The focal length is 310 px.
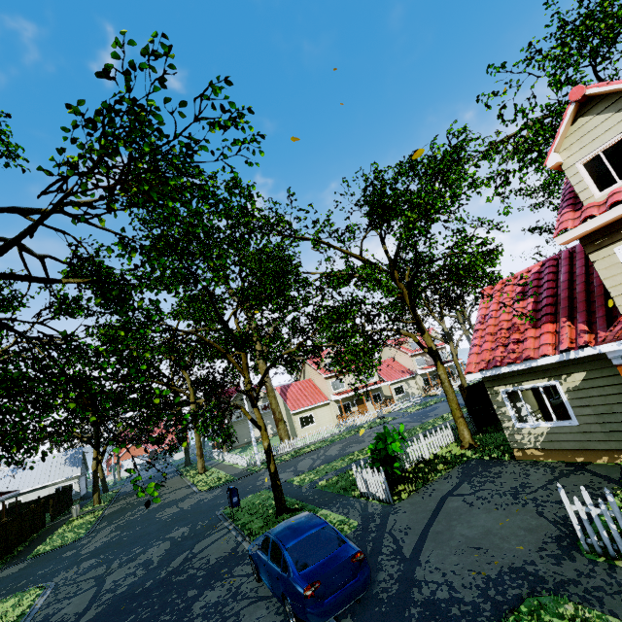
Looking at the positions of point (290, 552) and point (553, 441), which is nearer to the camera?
point (290, 552)

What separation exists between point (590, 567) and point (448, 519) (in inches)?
138

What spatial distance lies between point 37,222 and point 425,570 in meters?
10.1

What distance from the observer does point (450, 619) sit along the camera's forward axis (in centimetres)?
539

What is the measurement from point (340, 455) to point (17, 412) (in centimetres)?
1880

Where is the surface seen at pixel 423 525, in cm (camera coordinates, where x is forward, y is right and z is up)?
(876, 316, -603)

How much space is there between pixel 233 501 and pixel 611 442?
14.7m

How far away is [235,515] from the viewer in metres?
14.9

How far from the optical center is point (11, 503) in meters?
37.1

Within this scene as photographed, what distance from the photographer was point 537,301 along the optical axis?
1135 centimetres

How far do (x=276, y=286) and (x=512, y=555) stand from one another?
1064 cm

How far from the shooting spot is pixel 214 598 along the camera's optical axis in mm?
8375

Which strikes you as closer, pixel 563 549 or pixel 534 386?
pixel 563 549

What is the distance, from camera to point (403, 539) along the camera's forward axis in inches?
326

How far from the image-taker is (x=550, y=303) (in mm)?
10719

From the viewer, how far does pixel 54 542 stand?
20141 millimetres

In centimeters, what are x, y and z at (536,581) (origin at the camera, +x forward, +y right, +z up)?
(560, 407, -488)

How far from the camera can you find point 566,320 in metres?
9.75

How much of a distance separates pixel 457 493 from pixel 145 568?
11822mm

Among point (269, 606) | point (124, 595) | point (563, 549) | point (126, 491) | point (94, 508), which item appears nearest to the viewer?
point (563, 549)

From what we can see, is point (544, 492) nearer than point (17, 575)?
Yes

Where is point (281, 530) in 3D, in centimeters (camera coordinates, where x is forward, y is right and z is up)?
(771, -73, -543)

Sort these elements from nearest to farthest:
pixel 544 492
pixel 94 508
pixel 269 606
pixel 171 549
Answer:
pixel 269 606, pixel 544 492, pixel 171 549, pixel 94 508
